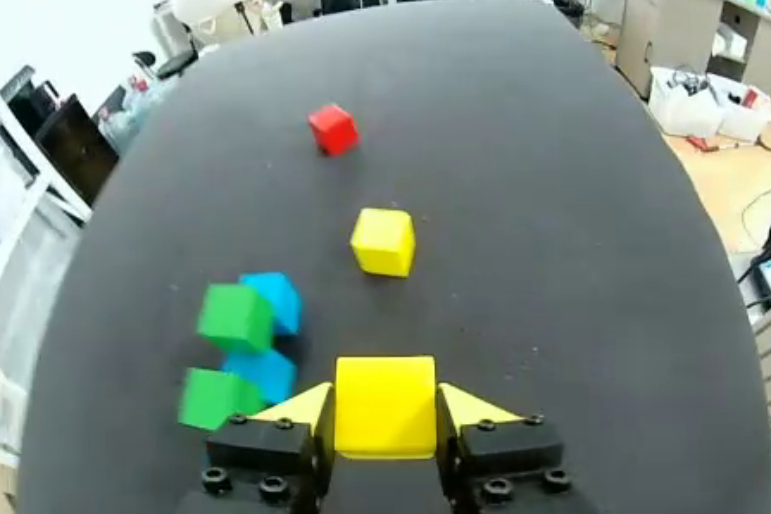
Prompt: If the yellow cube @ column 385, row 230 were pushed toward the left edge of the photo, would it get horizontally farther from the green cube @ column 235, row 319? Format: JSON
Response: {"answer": "no"}

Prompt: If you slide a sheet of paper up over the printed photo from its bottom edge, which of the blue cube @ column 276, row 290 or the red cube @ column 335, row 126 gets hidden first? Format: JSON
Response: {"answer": "the blue cube"}

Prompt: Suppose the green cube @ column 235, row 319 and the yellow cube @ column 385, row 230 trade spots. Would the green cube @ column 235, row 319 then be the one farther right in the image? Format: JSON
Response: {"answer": "yes"}

